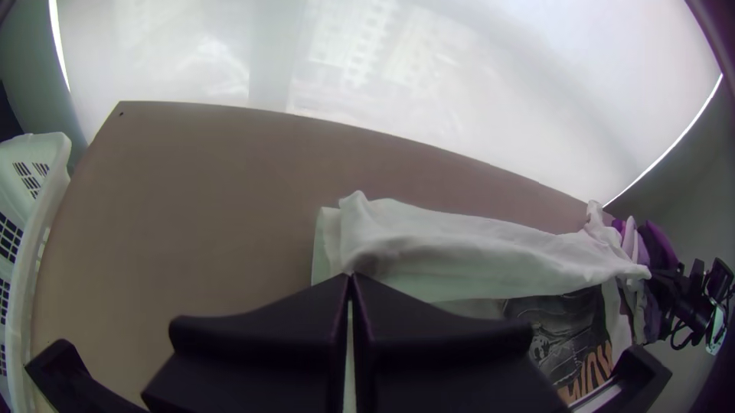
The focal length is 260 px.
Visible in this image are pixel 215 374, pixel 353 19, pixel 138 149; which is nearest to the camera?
pixel 215 374

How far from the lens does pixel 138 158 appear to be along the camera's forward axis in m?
0.207

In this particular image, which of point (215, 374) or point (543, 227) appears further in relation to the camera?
point (543, 227)

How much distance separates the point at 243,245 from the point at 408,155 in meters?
0.213

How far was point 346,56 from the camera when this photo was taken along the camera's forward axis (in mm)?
356

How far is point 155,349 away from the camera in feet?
0.455

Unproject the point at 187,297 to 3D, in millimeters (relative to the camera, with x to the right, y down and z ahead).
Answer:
(-123, 66, 168)

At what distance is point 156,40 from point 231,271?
0.405 m

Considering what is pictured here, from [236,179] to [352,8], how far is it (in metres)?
0.282

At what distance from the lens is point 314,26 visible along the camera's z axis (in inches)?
12.21

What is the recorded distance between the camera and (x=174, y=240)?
7.29 inches

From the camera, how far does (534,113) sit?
0.417 meters

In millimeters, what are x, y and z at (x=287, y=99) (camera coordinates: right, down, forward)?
(-101, -187, 402)

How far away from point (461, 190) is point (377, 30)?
10.14 inches

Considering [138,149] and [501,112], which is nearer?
[138,149]

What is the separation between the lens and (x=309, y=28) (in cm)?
31.3

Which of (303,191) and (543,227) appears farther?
(543,227)

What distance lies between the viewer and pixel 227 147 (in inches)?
9.62

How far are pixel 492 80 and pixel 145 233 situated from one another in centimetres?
53.3

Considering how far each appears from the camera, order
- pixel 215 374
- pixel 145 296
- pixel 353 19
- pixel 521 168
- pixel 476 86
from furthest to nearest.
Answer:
1. pixel 521 168
2. pixel 476 86
3. pixel 353 19
4. pixel 145 296
5. pixel 215 374

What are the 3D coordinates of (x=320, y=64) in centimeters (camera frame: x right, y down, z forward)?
(-4.4, -22.9, 36.5)

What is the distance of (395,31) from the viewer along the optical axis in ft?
1.044

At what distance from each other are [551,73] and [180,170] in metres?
0.598
